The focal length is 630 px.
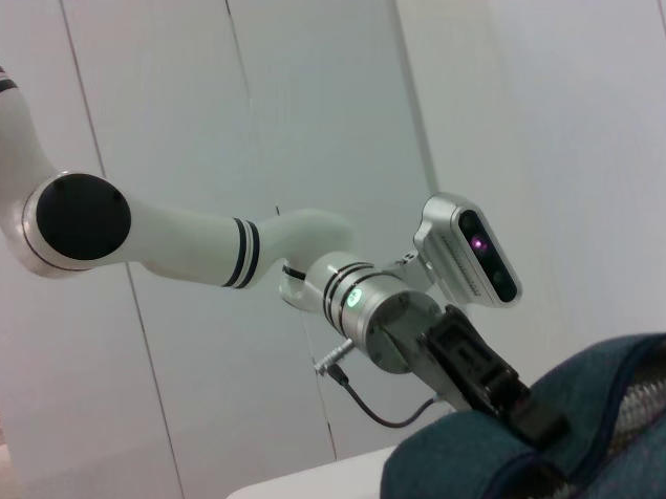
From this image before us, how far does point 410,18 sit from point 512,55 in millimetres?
423

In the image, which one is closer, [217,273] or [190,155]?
[217,273]

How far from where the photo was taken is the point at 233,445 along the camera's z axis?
5.109 ft

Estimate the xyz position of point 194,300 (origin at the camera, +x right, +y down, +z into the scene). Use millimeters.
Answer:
(-333, 123, 1533)

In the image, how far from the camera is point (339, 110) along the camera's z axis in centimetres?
150.0

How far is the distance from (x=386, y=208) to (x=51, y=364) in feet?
2.883

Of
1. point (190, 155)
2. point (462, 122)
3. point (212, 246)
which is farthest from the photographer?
point (190, 155)

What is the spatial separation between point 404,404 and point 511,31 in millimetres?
917

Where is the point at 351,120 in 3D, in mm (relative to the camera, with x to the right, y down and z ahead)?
(45, -306, 1501)

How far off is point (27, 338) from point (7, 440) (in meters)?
0.255

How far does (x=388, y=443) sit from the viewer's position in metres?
1.557

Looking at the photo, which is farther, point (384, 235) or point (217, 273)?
point (384, 235)

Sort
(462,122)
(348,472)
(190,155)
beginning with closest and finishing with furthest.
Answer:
(348,472) → (462,122) → (190,155)

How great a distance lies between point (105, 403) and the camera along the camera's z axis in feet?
5.050

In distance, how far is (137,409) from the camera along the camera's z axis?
1.542m

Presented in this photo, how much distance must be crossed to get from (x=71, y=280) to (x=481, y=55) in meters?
1.053

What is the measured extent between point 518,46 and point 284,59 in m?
0.670

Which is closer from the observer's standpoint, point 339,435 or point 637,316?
point 637,316

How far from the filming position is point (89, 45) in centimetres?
148.8

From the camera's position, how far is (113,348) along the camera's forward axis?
1532 mm

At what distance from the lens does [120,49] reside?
1.490 meters

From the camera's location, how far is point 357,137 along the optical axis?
1.504 metres

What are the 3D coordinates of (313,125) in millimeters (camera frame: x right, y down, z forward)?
(-47, -294, 1504)
